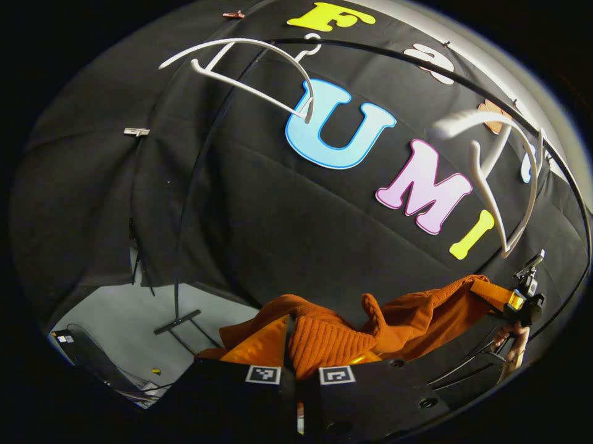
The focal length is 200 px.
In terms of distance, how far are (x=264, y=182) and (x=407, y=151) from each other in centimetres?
51.2

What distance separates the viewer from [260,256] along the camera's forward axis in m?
0.877

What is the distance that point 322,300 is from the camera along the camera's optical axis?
958 millimetres

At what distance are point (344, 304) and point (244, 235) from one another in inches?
25.78

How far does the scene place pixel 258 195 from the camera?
0.720 meters

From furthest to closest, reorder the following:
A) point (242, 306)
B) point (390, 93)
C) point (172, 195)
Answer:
point (242, 306), point (172, 195), point (390, 93)

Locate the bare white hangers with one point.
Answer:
[252,68]

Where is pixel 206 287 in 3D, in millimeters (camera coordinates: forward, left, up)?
(1078, 566, -457)

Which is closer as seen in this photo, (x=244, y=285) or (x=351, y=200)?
(x=351, y=200)

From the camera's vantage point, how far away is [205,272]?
101.8 cm

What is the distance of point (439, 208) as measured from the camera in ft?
1.973

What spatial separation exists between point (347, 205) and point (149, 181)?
2.753ft

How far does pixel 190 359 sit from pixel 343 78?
1.472 m

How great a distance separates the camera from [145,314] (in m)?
0.715

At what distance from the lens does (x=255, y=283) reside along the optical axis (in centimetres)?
99.2

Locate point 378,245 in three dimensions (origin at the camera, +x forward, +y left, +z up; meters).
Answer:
(0.727, -0.323, -0.106)

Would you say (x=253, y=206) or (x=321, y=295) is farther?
(x=321, y=295)

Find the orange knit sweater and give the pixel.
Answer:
(332, 339)

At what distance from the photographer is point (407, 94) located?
0.454 metres
